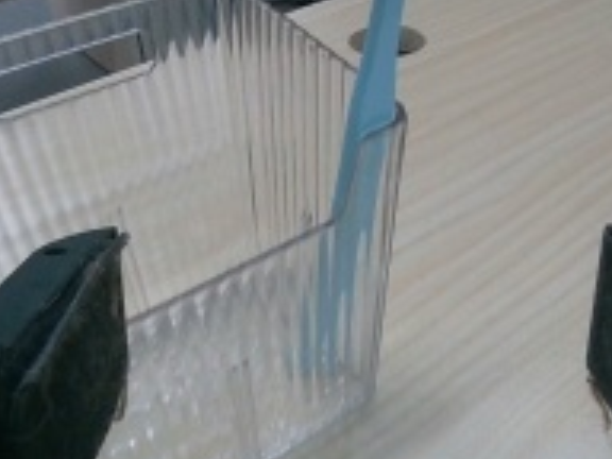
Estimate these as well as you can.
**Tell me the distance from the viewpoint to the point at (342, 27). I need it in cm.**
45.9 cm

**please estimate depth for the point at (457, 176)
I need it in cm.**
31.4 cm

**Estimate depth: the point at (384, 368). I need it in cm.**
22.9 cm

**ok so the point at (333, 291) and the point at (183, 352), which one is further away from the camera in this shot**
the point at (333, 291)

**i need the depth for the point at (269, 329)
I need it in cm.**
16.8 cm

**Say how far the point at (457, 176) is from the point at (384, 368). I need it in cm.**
11.8 cm

